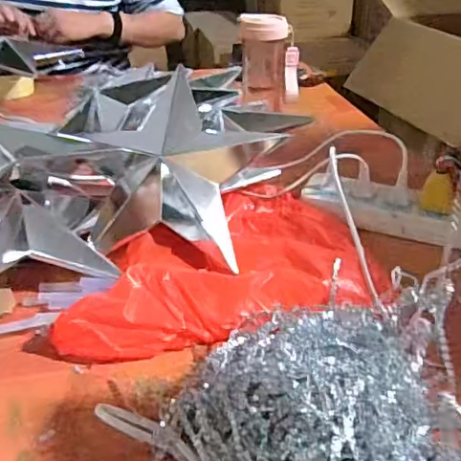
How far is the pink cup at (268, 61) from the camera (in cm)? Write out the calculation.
Endpoints: (264, 13), (272, 110)
Real size: about 17.0 cm
Size in pixels = sqrt((272 - 264)^2 + (110 - 13)^2) = 97 px
Focal length: about 560 px
Distance = focal length * real size / size in pixels = 560 * 17.0 / 97 = 98.1 cm
